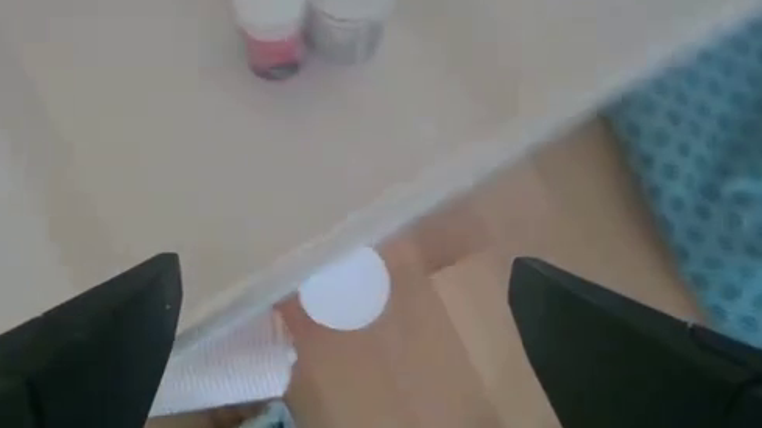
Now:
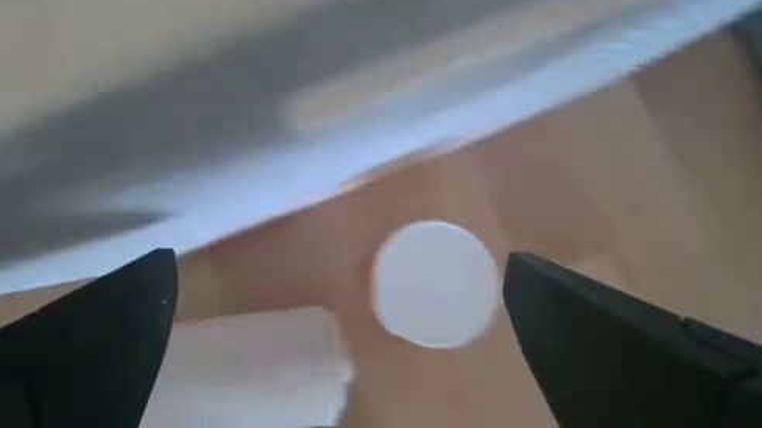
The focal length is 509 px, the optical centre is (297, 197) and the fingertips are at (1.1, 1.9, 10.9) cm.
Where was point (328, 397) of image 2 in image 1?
[277, 376]
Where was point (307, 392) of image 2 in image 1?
[261, 372]
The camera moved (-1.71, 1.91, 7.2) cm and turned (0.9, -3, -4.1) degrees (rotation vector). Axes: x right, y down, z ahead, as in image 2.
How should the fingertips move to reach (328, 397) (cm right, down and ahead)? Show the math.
Same point in image 1: (277, 376)
Lens distortion: small
Without the rotation = (277, 376) rotated by (-0.9, 3, 4.1) degrees = (291, 384)
Shift in x = 291 − 328 = -37 px
Pixels from centre = 291 − 297 = -6 px
Depth = (focal length × move right − pixels from centre × move ahead) ÷ shift = (509 × (-1.71) − (-6) × 7.2) ÷ (-37) = (-870.39 − (-43.2)) ÷ (-37) = -827.19 ÷ (-37) = 22.4 cm
Right of the camera = (x − centre x) × depth ÷ focal length = (328 − 297) × 22.4 ÷ 509 = 1.4 cm
Down from the camera = (y − centre y) × depth ÷ focal length = (397 − 197) × 22.4 ÷ 509 = 8.8 cm
From the fingertips = (right, down, depth) − fingertips = (1.4, 8.8, 22.4) − (1.1, 1.9, 10.9) = (0.3, 6.9, 11.5) cm
Between the fingers? no
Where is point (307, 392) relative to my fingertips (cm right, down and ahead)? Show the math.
Same point in image 1: (261, 372)
Lens distortion: small
Without the rotation = (261, 372) rotated by (-0.9, 3, 4.1) degrees = (275, 378)
Shift in x = 275 − 307 = -32 px
Pixels from centre = 275 − 297 = -22 px
Depth = (focal length × move right − pixels from centre × move ahead) ÷ shift = (509 × (-1.71) − (-22) × 7.2) ÷ (-32) = (-870.39 − (-158.4)) ÷ (-32) = -711.99 ÷ (-32) = 22.2 cm
Right of the camera = (x − centre x) × depth ÷ focal length = (307 − 297) × 22.2 ÷ 509 = 0.4 cm
Down from the camera = (y − centre y) × depth ÷ focal length = (392 − 197) × 22.2 ÷ 509 = 8.5 cm
From the fingertips = (right, down, depth) − fingertips = (0.4, 8.5, 22.2) − (1.1, 1.9, 10.9) = (-0.7, 6.6, 11.3) cm
Between the fingers? no
